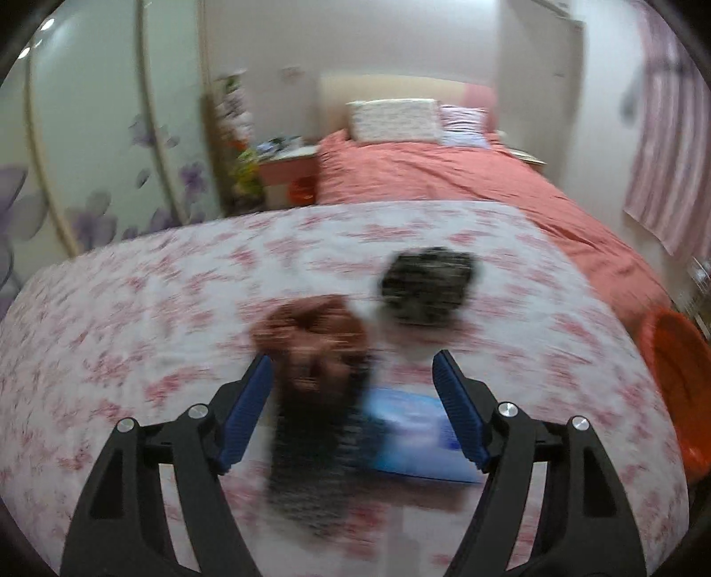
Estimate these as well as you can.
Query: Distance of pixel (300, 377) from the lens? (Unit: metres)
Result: Around 0.135 m.
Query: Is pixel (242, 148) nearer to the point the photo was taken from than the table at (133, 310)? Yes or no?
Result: No.
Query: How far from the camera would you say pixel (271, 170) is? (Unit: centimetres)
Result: Around 173.5 cm.
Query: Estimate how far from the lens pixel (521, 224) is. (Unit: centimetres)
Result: Around 34.2 cm.
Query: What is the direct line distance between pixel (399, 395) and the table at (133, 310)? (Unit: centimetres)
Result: Around 28.3 cm.
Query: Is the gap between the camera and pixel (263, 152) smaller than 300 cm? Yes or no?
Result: Yes.
